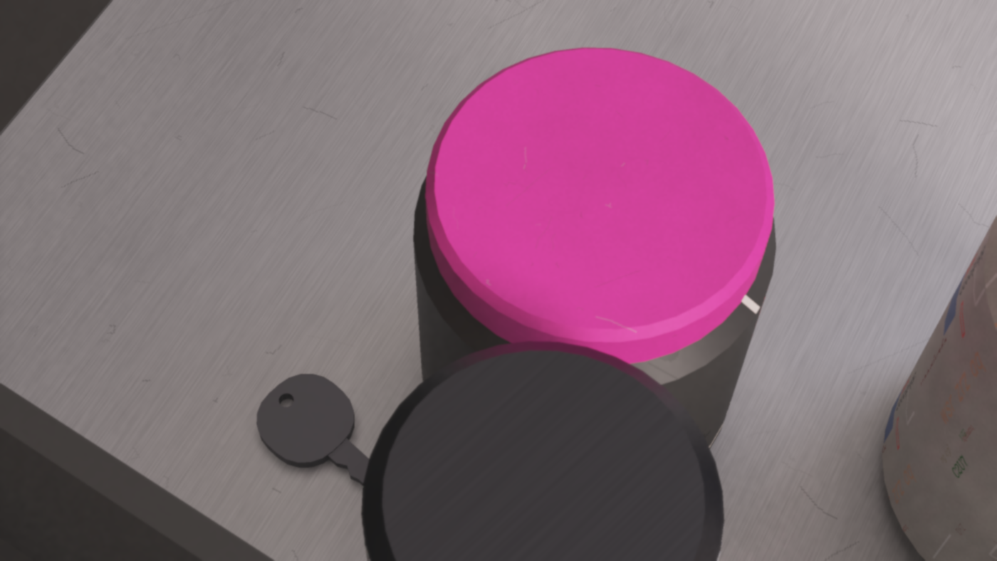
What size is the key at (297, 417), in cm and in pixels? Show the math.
True span ≈ 2.6 cm
Opposite edges: (259, 407), (351, 433)
Apparent span = √((351 − 259)² + (433 − 407)²) = 96 px
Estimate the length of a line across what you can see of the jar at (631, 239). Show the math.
True span ≈ 8.2 cm
Opposite edges: (420, 190), (773, 273)
Apparent span = √((773 − 420)² + (273 − 190)²) = 363 px
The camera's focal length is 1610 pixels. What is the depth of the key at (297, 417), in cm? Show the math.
Distance = focal length × true span ÷ apparent span = 1610 × 2.6 ÷ 96 = 43.6 cm
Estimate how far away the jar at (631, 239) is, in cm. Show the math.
Distance = focal length × true span ÷ apparent span = 1610 × 8.2 ÷ 363 = 36.4 cm
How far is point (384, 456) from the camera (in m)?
0.294
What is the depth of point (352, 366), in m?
0.437
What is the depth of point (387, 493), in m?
0.289
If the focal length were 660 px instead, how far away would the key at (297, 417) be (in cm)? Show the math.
Distance = focal length × true span ÷ apparent span = 660 × 2.6 ÷ 96 = 17.9 cm
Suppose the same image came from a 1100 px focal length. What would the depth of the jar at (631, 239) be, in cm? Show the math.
Distance = focal length × true span ÷ apparent span = 1100 × 8.2 ÷ 363 = 24.8 cm
